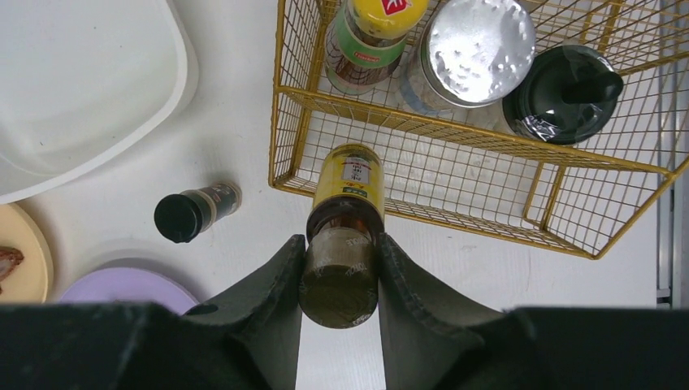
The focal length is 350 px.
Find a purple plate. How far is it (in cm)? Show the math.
Position in the image: (110, 284)
Opposite edges: (76, 282), (190, 294)
Span in pixels = √((190 − 76)² + (294 − 282)²) = 115 px
Actual span ≈ 13.0 cm
Distance from the camera = focal length × actual span ÷ span in pixels = 350 × 13.0 ÷ 115 = 39.6 cm
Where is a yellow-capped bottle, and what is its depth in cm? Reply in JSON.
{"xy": [371, 23], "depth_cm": 14.1}
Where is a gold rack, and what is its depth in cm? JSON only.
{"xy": [520, 190], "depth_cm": 37.2}
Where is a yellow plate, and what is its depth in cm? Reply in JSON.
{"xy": [27, 283], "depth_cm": 41.4}
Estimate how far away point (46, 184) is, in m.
0.314
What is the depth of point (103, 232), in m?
0.405
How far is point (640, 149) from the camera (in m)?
0.342
